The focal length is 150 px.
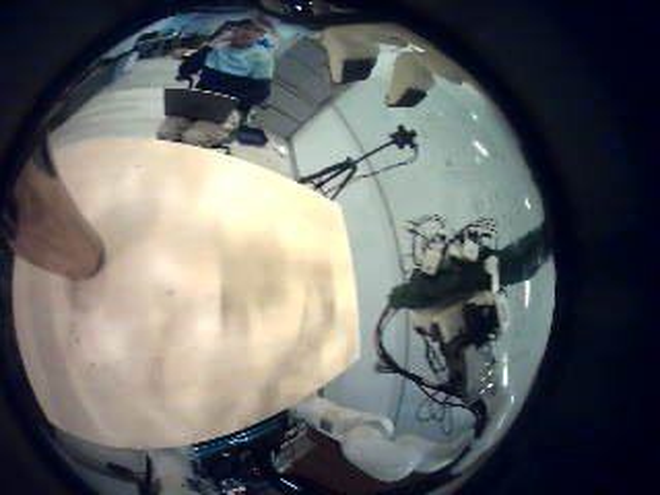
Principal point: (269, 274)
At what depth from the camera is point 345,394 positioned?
3.540 feet

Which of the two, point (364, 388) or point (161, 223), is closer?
point (161, 223)

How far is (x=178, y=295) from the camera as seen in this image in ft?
0.898

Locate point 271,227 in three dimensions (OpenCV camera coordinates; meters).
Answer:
(-0.003, -0.137, 0.441)

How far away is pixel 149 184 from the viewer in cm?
25.5

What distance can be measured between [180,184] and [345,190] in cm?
126.8

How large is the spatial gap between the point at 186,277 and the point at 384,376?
137.1 centimetres

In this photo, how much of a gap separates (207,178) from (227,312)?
0.342m

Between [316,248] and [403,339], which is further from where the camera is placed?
[403,339]

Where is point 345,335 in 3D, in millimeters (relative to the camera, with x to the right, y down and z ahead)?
(308, 256, 587)

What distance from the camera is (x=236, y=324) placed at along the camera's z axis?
33.4cm

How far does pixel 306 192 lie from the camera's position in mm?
585

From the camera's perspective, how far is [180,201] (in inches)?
11.70

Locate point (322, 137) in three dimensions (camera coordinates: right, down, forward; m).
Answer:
(0.556, -1.519, 1.287)

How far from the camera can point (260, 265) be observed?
39.9cm

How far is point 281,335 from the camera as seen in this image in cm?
40.0

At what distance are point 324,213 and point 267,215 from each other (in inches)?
13.18

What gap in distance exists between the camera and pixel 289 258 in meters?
0.464

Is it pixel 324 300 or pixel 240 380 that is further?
pixel 324 300

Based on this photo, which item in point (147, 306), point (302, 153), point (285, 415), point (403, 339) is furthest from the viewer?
point (302, 153)

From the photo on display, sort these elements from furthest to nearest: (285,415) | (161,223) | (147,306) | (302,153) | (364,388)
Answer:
(302,153)
(364,388)
(285,415)
(161,223)
(147,306)

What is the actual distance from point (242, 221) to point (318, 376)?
1.800 ft

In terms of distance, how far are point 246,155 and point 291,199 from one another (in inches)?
52.09
